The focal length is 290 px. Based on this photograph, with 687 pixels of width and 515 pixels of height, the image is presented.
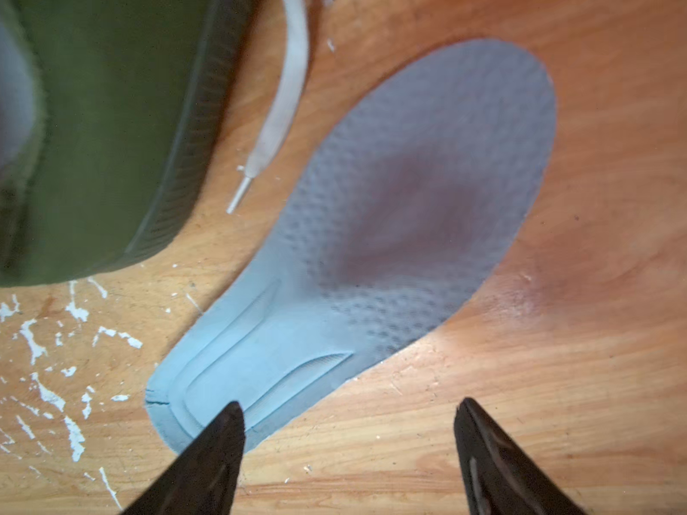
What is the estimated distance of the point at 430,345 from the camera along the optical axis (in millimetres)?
135

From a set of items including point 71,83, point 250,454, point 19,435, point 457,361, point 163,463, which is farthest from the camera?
point 19,435

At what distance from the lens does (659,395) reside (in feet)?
0.378

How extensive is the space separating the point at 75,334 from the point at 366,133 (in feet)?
0.710

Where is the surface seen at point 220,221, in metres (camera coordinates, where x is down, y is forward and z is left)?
(-0.017, 0.145, 0.061)

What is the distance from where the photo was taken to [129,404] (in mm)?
195

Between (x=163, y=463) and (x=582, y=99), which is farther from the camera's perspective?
(x=163, y=463)

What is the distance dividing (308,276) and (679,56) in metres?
0.150

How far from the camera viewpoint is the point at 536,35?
0.317 ft

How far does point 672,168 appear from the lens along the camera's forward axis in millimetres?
96

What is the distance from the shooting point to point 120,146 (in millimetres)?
93

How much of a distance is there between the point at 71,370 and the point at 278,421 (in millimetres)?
156

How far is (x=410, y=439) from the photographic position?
150mm

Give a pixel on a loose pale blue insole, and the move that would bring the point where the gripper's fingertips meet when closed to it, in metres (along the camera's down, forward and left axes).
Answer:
(394, 201), offset (-0.070, 0.023, -0.018)

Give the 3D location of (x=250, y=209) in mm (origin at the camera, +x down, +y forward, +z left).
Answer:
(-22, 140, 44)

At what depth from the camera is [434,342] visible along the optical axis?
134 mm

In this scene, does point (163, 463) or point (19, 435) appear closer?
point (163, 463)
